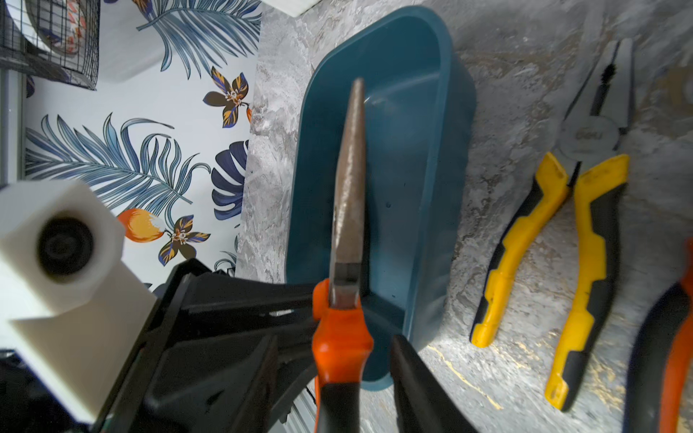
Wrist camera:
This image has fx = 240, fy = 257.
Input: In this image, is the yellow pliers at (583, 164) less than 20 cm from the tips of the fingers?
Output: Yes
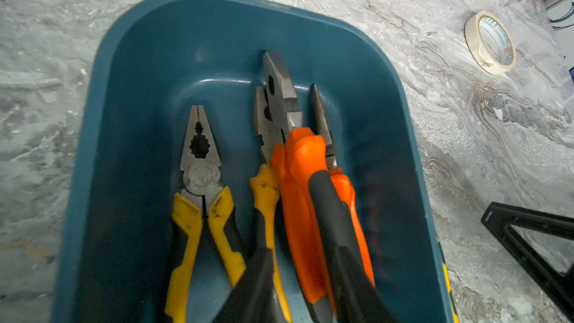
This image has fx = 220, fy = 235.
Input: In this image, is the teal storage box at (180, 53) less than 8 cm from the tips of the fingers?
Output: No
